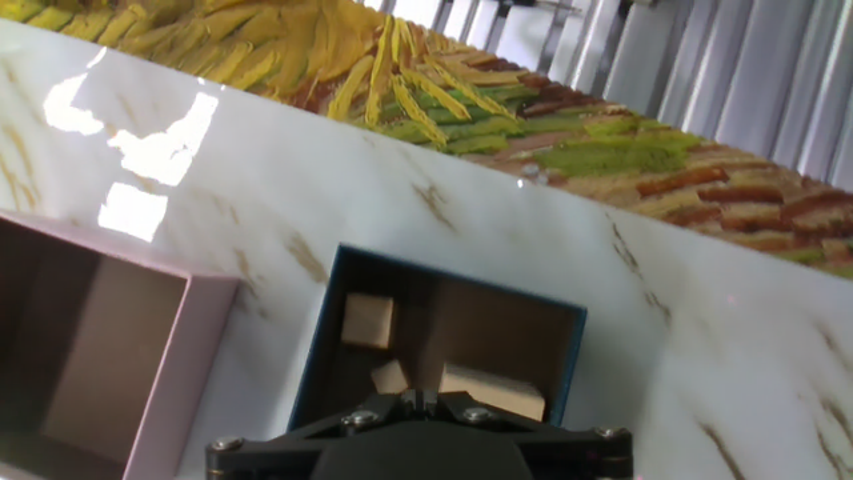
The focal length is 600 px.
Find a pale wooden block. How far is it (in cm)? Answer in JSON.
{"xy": [513, 395], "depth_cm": 34.2}
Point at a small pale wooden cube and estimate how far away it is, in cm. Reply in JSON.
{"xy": [368, 314], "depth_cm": 38.4}
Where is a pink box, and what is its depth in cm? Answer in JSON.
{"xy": [113, 312], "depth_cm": 42.5}
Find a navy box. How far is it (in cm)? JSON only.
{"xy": [472, 324], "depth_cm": 40.7}
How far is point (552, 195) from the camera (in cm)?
41.3
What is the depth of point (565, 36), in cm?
42.4
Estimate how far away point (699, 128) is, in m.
0.411
